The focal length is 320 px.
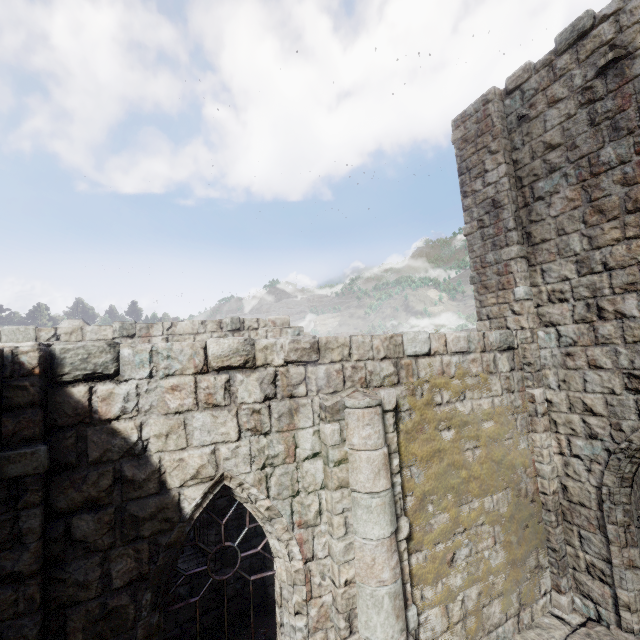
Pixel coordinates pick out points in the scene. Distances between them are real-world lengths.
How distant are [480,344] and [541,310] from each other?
1.87m

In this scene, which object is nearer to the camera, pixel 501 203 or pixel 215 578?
pixel 215 578

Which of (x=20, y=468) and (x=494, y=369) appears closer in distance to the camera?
(x=20, y=468)

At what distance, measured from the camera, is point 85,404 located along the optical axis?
3.73 meters

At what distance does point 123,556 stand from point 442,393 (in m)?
5.45

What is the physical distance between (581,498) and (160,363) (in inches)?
339

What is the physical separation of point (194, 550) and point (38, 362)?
6.92m

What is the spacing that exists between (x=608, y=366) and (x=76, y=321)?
36.4 ft

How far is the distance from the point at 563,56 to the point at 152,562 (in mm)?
11484

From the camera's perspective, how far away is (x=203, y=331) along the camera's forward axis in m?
8.26

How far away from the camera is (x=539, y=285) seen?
24.2ft

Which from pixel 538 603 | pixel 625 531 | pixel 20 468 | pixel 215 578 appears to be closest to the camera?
pixel 20 468

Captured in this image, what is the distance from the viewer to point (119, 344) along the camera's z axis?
3949mm

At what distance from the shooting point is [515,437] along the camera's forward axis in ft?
22.9

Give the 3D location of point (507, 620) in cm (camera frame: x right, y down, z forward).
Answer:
(367, 588, 626)

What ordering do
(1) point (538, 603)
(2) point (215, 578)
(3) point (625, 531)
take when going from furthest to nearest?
(1) point (538, 603), (3) point (625, 531), (2) point (215, 578)

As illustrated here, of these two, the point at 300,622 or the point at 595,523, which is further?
the point at 595,523

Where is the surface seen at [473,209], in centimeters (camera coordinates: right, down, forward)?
(405, -291, 844)

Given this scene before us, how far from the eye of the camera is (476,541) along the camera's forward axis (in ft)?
20.1

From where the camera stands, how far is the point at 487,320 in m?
8.21

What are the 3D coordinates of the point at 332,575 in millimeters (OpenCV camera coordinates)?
(184, 3761, 4711)

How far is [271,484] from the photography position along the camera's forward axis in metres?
4.55

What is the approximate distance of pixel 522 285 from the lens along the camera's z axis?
7410mm
